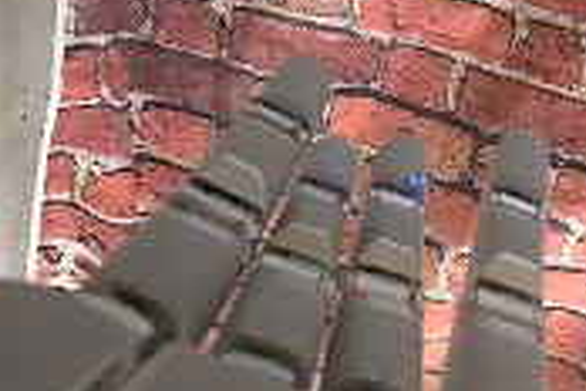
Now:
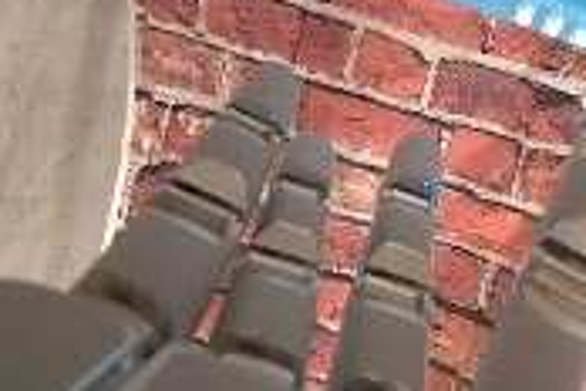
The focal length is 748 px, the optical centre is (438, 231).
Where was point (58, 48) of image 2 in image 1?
out of view
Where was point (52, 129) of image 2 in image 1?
out of view
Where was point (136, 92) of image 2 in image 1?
out of view
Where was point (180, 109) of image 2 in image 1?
out of view
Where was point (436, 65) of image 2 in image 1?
out of view
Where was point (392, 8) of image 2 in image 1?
out of view
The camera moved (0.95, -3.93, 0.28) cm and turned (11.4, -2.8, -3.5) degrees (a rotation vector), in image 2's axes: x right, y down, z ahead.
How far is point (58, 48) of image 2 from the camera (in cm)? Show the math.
Match in image 1: out of view, so can't triangulate
Depth ≈ 76.2 cm
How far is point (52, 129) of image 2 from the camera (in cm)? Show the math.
Match in image 1: out of view, so can't triangulate
Depth ≈ 80.0 cm
